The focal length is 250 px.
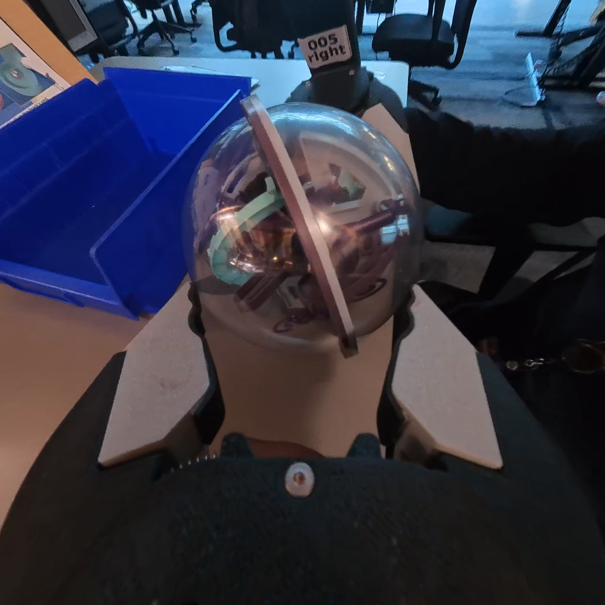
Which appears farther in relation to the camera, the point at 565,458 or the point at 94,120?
the point at 94,120

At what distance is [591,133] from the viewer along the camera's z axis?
0.940 ft

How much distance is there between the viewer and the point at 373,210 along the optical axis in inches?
4.17

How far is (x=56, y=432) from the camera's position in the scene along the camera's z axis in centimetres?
6.1

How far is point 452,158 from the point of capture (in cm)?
29.5

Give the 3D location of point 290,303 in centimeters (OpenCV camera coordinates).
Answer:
(-0.5, 0.0, 10.6)

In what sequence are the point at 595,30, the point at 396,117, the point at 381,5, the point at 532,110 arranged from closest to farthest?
the point at 396,117 < the point at 381,5 < the point at 532,110 < the point at 595,30

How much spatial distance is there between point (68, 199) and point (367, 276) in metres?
0.404

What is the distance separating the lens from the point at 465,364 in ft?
0.262

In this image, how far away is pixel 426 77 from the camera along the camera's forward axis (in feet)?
7.391

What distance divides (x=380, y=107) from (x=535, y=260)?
1441 mm

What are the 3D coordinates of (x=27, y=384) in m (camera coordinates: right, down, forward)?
(-0.246, 0.074, 0.227)

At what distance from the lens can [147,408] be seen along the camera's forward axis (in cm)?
6.7

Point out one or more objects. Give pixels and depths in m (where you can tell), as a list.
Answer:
- table (49,353): 0.242 m
- clear maze ball (301,222)
- blue bin (98,183): 0.349 m

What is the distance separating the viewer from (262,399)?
0.694ft

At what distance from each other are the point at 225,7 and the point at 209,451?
234.4cm

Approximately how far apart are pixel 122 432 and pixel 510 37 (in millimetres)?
4417

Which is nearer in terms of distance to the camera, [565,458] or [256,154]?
[256,154]
